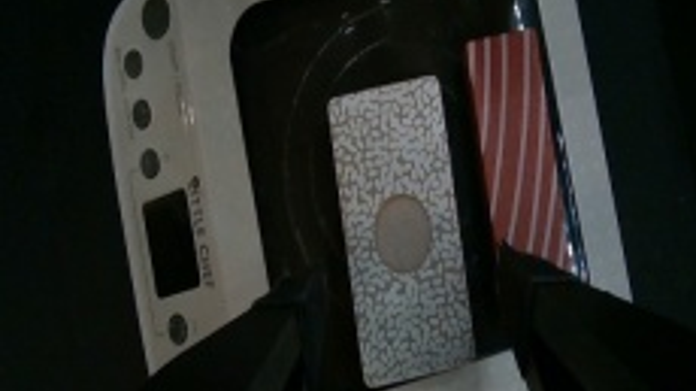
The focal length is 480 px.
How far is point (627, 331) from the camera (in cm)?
9.1
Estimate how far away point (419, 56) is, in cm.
19.5
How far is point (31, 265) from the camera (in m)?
0.202
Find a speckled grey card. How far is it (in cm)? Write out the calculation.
Pixel: (403, 228)
Opposite edges: (347, 239), (455, 224)
Size in the image = √((455 − 347)² + (239 − 224)²) = 109 px
Physical size ≈ 3.8 cm
Depth = focal length × physical size / size in the image = 480 × 3.8 / 109 = 16.7 cm
